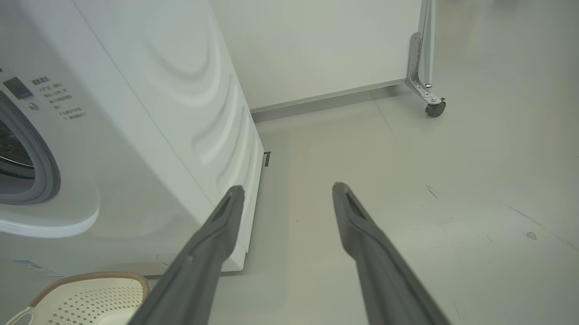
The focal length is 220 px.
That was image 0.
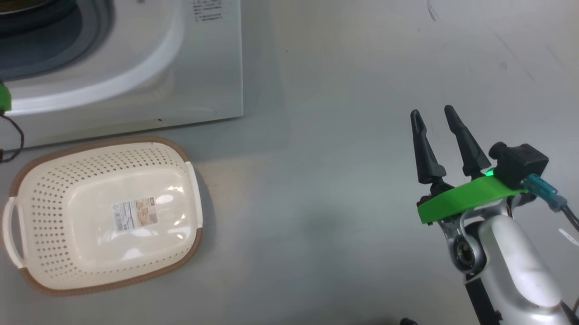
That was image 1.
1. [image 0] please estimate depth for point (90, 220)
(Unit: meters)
0.368 metres
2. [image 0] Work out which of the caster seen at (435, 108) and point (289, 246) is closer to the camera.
point (289, 246)
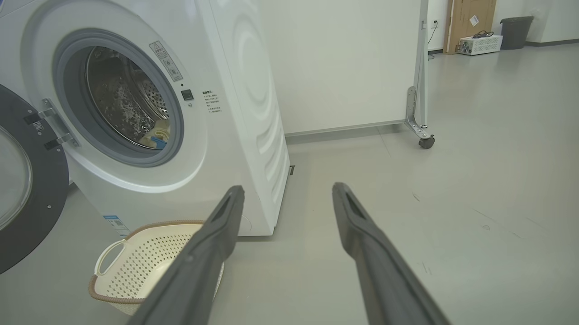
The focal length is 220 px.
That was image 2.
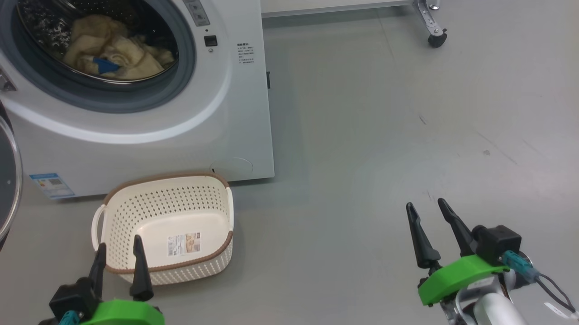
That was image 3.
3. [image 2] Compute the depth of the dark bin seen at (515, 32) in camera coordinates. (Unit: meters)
2.152 metres
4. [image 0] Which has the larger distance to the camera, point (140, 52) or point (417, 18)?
point (417, 18)
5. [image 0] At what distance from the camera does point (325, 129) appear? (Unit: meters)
0.871 metres
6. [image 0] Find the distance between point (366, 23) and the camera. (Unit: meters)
0.724 metres
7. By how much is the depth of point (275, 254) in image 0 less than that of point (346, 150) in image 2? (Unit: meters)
0.580 metres
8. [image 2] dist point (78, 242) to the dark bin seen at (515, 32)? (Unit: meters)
3.794 metres
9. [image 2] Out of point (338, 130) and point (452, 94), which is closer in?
point (338, 130)
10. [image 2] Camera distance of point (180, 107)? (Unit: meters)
0.511 metres
